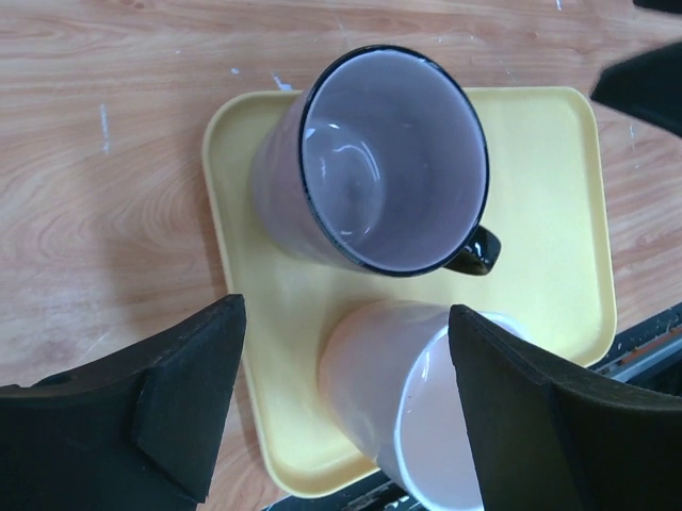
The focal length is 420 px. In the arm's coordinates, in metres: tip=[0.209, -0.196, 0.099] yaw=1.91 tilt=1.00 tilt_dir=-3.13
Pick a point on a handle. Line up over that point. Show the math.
Handle: at (480, 254)
Where the gripper would land: (275, 299)
Gap right in the picture ≈ 0.077 m
Gap up in the picture ≈ 0.025 m
Picture right, in the arm's axes = (cos(yaw), sin(yaw)) = (cos(1.91), sin(1.91)) = (-0.333, 0.943)
Picture up, in the arm's axes = (-sin(yaw), cos(yaw)) = (-0.943, -0.333)
Move = gap right × picture right + gap up × picture up = 0.077 × (-0.333, 0.943) + 0.025 × (-0.943, -0.333) = (-0.049, 0.064) m
New position = tip + move = (0.209, -0.196) + (-0.049, 0.064) = (0.160, -0.132) m
Distance to move = √((-0.049)² + 0.064²) = 0.081 m
Lined up before the move (within 0.02 m)? 0.081 ≥ 0.02, so no
